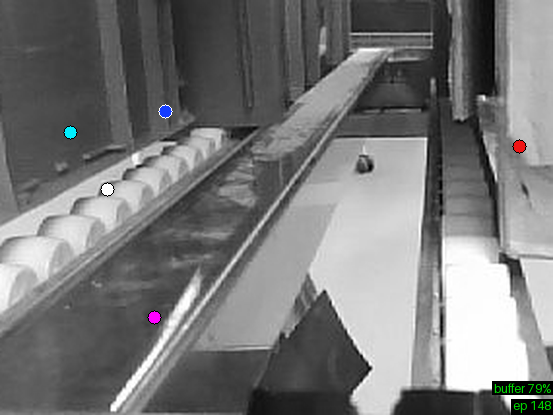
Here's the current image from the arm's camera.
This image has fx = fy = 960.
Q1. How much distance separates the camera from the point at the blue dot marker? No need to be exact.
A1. 605 millimeters

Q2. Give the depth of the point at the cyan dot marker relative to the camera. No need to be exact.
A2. 454 millimeters

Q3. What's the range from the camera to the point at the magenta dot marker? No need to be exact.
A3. 292 millimeters

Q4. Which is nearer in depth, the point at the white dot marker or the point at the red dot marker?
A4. The point at the red dot marker

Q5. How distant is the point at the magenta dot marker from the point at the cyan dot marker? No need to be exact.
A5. 185 millimeters

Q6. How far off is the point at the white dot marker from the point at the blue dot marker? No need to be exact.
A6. 150 millimeters

